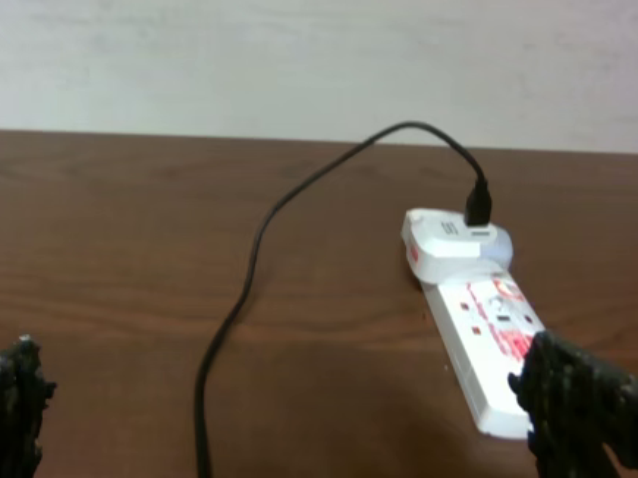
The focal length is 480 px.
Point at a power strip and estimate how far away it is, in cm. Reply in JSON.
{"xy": [458, 252], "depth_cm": 32.4}
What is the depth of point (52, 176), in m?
0.512
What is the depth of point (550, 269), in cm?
39.1
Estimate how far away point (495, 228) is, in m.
0.339
